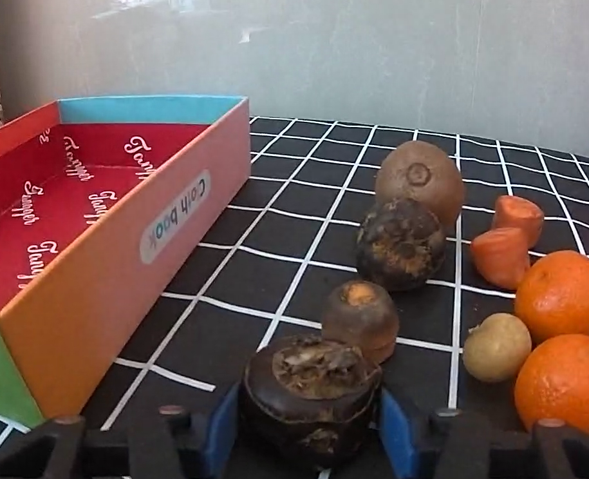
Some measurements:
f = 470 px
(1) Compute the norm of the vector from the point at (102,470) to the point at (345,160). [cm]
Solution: 33.1 cm
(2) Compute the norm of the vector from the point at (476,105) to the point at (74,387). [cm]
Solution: 45.4 cm
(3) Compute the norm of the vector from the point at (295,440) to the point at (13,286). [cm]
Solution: 19.0 cm
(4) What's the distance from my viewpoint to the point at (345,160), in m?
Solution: 0.385 m
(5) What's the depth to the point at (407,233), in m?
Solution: 0.219 m
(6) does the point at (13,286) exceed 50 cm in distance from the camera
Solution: no
